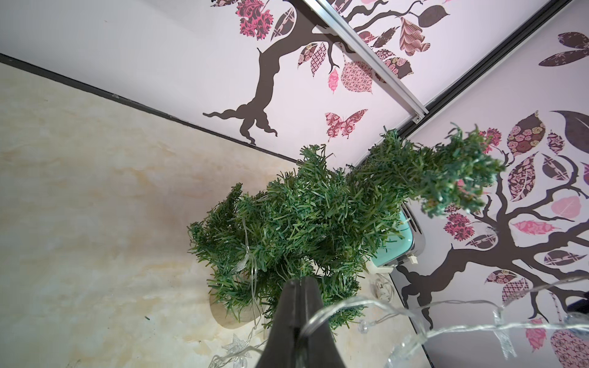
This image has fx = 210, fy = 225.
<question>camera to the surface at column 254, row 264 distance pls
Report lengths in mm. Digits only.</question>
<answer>221</answer>
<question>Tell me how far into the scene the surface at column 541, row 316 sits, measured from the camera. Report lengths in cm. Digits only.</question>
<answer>54.8</answer>
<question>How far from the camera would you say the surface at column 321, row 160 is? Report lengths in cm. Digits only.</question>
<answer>23.9</answer>
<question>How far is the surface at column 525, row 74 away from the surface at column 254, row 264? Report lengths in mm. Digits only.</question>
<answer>972</answer>
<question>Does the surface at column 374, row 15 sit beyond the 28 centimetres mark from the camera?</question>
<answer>Yep.</answer>
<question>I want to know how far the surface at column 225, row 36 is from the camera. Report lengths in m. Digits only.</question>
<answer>0.484</answer>
